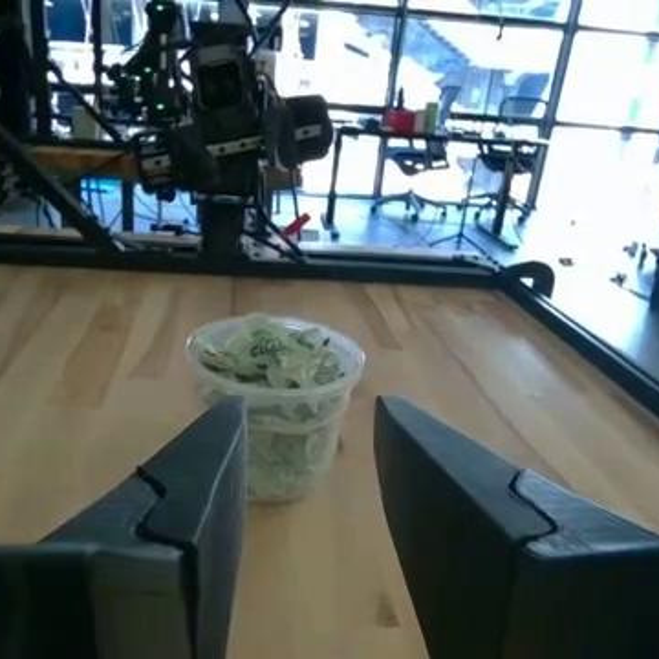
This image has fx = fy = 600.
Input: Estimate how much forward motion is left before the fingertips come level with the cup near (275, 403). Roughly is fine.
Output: 18 cm.
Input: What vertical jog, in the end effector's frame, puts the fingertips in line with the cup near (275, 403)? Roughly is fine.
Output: Down by 9 cm.
